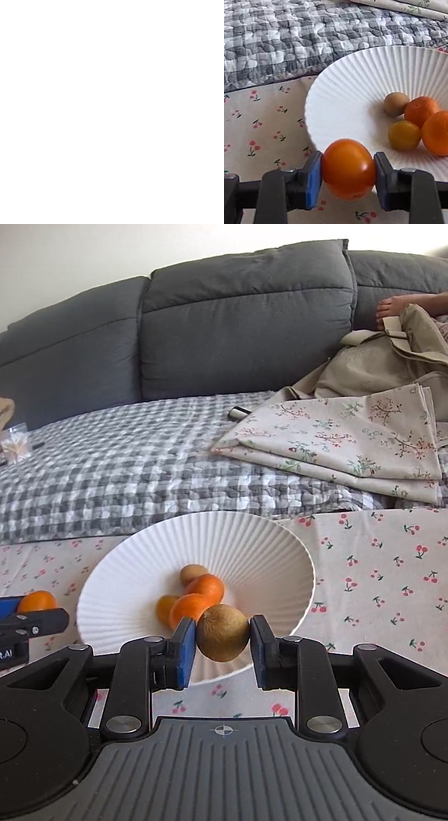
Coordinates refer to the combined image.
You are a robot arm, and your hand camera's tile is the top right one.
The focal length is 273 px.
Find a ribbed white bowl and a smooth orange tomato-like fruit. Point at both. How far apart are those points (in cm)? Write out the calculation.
Ribbed white bowl: pixel (360, 82), depth ~ 30.2 cm
Smooth orange tomato-like fruit: pixel (348, 168), depth ~ 13.2 cm
Offset across the image ~ 5.2 cm
Depth offset = 30.2 - 13.2 = 17.0 cm
Distance = sqrt(offset across the image**2 + depth offset**2) = sqrt(5.2**2 + 17.0**2) = 17.8 cm
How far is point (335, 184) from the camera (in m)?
0.133
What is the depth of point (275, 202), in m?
0.076
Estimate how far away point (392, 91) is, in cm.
30.7
